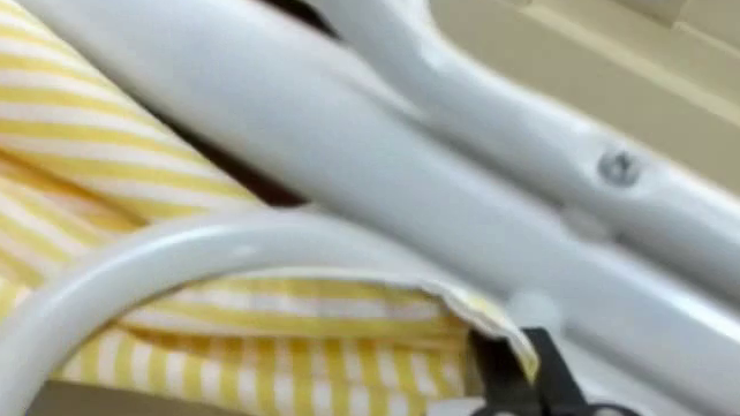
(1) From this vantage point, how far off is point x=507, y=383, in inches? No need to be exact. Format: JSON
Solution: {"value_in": 6}
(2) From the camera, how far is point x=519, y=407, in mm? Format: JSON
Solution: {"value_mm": 129}
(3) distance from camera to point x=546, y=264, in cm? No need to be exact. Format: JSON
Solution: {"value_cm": 17}
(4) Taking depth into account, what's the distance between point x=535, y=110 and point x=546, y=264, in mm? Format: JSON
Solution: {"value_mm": 31}
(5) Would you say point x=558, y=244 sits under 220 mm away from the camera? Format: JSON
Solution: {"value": true}
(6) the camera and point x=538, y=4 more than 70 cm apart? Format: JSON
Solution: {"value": true}
